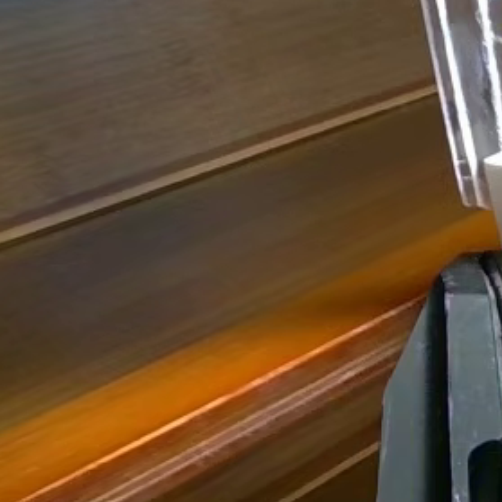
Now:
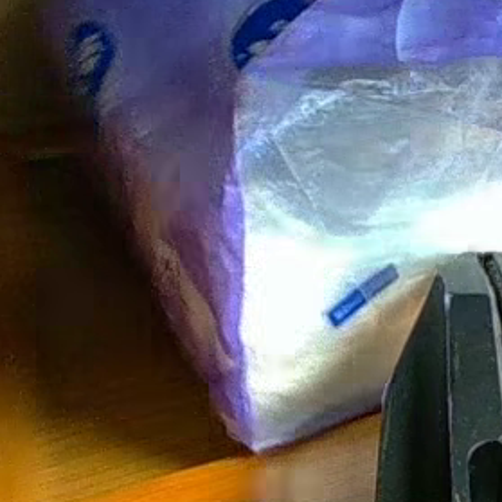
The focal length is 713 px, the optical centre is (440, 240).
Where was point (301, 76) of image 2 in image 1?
out of view
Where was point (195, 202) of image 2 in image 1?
out of view
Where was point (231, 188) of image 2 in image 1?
out of view
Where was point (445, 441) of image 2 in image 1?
on the gripper
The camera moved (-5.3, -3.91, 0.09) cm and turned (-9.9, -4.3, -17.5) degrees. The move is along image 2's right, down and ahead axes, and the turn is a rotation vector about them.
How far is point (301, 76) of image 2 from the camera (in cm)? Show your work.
In image 1: out of view, so can't triangulate
Depth ≈ 9.4 cm
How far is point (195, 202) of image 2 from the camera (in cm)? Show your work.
In image 1: out of view, so can't triangulate
Depth ≈ 10.3 cm
